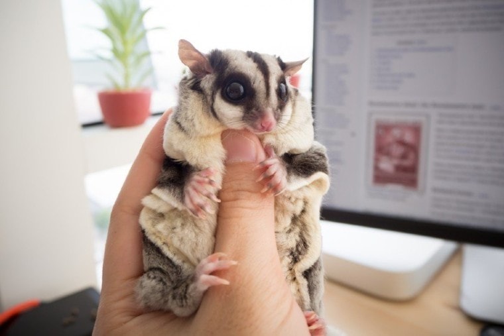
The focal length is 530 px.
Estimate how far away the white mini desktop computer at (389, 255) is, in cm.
33.4
